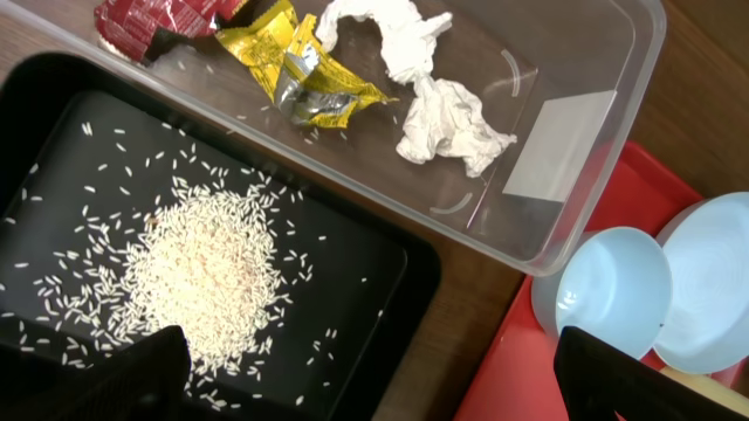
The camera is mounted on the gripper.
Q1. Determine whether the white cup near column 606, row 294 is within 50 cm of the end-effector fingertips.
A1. yes

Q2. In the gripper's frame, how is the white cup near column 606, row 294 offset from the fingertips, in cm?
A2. right 21.9 cm; down 15.4 cm; forward 21.5 cm

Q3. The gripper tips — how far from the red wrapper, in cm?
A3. 22.9 cm

